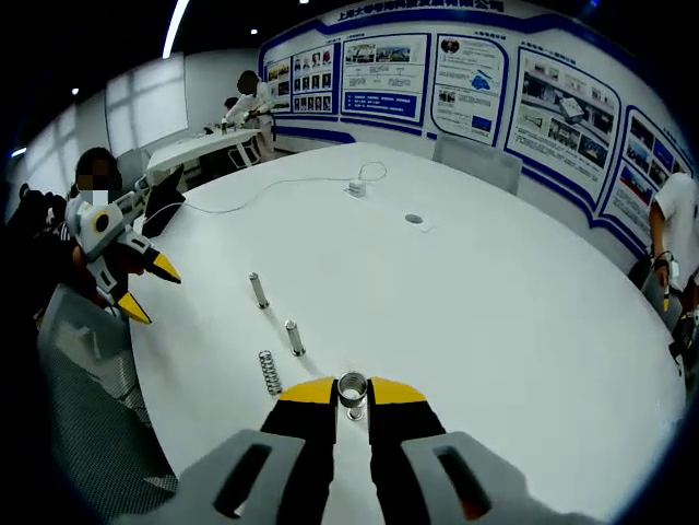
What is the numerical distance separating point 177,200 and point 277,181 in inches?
13.48

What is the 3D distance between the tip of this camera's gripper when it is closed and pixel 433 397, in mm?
146

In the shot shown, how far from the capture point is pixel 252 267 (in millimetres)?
361

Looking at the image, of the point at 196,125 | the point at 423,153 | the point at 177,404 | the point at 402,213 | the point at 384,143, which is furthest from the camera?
the point at 196,125

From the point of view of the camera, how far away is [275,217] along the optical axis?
19.07 inches

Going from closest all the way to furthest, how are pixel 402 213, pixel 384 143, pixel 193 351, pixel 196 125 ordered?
pixel 193 351 < pixel 402 213 < pixel 384 143 < pixel 196 125

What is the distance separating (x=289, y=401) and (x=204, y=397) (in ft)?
0.70

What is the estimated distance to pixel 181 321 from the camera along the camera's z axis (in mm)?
268

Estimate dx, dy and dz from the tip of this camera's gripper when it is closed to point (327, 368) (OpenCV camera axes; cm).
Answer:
(-3.4, 4.8, 11.7)

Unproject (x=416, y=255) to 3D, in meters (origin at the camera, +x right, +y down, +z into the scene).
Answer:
(0.112, -0.027, 0.400)

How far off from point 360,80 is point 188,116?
3.31 metres

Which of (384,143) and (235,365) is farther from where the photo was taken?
(384,143)

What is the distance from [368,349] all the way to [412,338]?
58 millimetres

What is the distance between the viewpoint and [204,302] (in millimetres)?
298

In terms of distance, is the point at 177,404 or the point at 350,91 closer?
the point at 177,404

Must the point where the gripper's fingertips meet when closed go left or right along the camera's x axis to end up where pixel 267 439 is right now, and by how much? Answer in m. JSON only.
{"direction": "left", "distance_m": 0.029}

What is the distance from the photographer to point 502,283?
1.167 feet

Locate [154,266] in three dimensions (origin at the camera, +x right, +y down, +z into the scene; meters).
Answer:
(-0.243, -0.005, 0.205)

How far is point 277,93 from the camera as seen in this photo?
3065mm

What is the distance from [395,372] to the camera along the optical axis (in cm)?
24.0

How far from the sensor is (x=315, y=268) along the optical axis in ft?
1.20

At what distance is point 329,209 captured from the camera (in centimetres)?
51.3

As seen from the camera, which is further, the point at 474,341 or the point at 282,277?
the point at 282,277

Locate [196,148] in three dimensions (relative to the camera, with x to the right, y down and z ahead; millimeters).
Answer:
(-1414, -1098, 1500)

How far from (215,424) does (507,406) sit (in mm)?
335

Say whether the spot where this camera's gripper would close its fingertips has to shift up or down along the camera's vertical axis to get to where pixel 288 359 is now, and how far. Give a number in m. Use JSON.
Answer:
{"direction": "down", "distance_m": 0.041}

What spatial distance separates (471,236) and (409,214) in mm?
152
